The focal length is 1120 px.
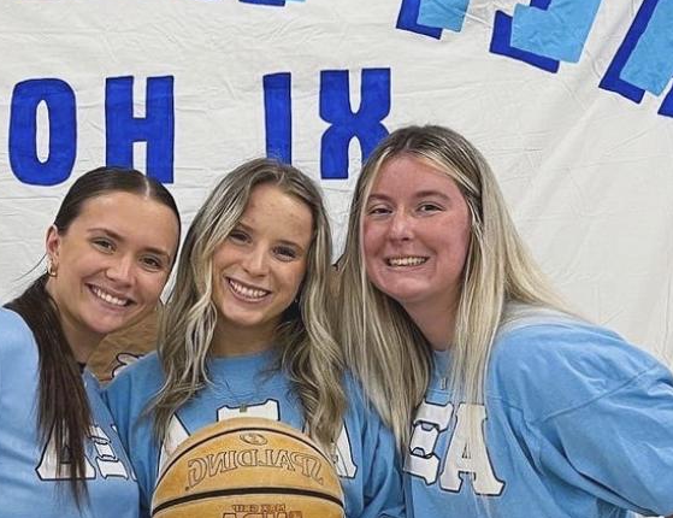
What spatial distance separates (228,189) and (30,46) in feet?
2.48

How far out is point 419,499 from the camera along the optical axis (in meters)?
1.47

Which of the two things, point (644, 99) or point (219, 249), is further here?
point (644, 99)

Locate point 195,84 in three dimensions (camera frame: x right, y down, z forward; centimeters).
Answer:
(-27, -33, 212)

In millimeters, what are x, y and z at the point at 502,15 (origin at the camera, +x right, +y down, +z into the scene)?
(314, -462, 2146)

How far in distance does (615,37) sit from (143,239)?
3.63 ft

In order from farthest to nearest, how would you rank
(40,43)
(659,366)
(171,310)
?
(40,43) → (171,310) → (659,366)

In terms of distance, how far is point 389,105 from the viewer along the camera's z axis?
84.1 inches

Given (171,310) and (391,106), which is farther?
(391,106)

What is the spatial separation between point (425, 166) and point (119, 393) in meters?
0.54

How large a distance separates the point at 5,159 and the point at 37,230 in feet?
0.48

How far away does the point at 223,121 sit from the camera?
211 centimetres

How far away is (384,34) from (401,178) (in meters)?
0.74

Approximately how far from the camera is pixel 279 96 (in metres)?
2.12

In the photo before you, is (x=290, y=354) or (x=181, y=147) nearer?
(x=290, y=354)

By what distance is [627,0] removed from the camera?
2139mm

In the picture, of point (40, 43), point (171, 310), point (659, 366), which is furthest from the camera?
point (40, 43)

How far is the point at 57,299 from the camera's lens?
1482 mm

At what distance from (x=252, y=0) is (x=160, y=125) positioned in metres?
0.29

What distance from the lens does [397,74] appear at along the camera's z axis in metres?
2.13

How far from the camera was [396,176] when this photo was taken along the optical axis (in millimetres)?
1470

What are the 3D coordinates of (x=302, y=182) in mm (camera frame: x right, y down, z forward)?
(-48, -108, 1578)

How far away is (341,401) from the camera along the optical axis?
154cm
